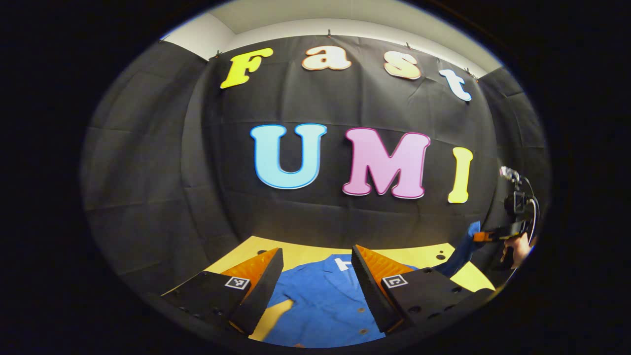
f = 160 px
(1) Are the camera and the yellow table @ (305,254) separated by more than 40 cm?
Solution: Yes.
(2) How far do you reckon the yellow table @ (305,254) is from point (232,112), in cm?
Solution: 89.1 cm.
(3) Tell me the distance from the viewpoint to point (335,164). In cm, please.
Solution: 63.8 cm.
(4) Guess how far point (424,94) is from the lens. In cm, please.
Solution: 49.6 cm.
(5) Work out which of point (222,156) and point (318,297) is closer to the camera.
Solution: Point (318,297).
(6) From the camera, how far is point (232,112), in cm?
Solution: 67.8 cm.
(7) Point (252,284) from point (335,164), distance, in cm?
Solution: 59.7 cm.
